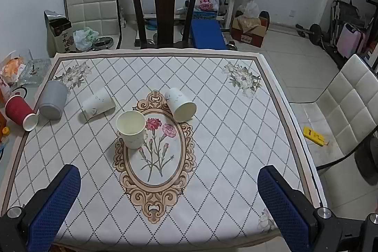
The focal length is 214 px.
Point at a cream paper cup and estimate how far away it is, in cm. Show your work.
Location: (131, 129)
Opposite edges: (130, 110), (130, 149)
Span in the image = 149 - 110 = 39 px
Physical span ≈ 10.3 cm
Depth = focal length × physical span / span in the image = 214 × 10.3 / 39 = 56.5 cm
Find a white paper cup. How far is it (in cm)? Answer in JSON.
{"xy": [98, 103], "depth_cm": 60.0}
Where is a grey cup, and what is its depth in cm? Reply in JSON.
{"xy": [52, 99], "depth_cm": 58.3}
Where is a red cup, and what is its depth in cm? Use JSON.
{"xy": [20, 112], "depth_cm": 55.1}
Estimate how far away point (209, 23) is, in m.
1.998
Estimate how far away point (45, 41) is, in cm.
114.4
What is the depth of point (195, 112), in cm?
62.4
